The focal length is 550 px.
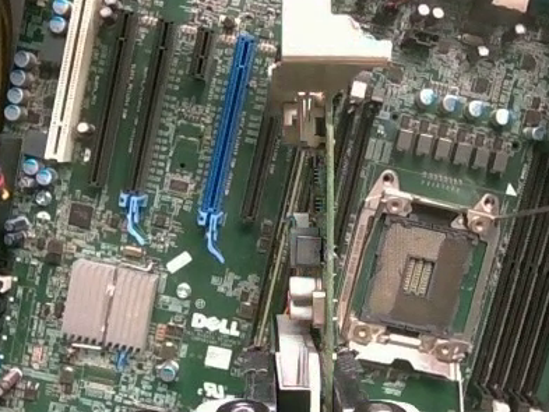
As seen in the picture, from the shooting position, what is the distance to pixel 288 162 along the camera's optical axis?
28.9 cm

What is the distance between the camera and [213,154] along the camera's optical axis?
0.28 meters

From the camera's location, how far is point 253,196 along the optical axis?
0.930ft

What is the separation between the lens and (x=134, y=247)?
0.29 m

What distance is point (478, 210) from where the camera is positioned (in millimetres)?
293

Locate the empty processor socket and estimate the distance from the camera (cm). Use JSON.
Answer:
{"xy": [416, 273], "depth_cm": 29.6}

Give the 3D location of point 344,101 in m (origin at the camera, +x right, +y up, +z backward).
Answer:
(0.035, 0.053, -0.277)

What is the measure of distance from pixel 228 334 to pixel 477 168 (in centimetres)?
16.0

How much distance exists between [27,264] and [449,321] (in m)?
0.23

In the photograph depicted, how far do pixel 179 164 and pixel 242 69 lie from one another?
0.193 ft

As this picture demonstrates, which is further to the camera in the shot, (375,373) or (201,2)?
(375,373)

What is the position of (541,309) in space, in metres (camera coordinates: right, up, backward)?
(0.146, -0.057, -0.301)

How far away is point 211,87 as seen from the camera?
28.5 cm

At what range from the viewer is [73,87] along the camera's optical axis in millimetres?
270

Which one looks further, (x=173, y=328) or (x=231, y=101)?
(x=173, y=328)

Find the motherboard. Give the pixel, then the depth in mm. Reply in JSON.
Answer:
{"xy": [158, 326], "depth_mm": 296}

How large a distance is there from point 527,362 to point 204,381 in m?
0.18

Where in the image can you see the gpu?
(303, 242)

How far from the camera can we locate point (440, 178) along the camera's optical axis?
29.3cm
